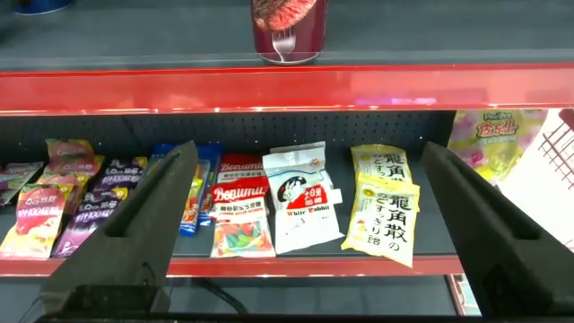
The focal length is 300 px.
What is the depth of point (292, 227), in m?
0.590
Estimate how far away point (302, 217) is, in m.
0.597
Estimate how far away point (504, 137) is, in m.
0.617
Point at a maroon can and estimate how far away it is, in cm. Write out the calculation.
Pixel: (290, 21)
Edge pixels: (254, 32), (324, 32)
Apparent size = 324 - 254 = 70 px
True size ≈ 5.9 cm
Distance from the camera = focal length × true size / apparent size = 300 × 5.9 / 70 = 25.3 cm
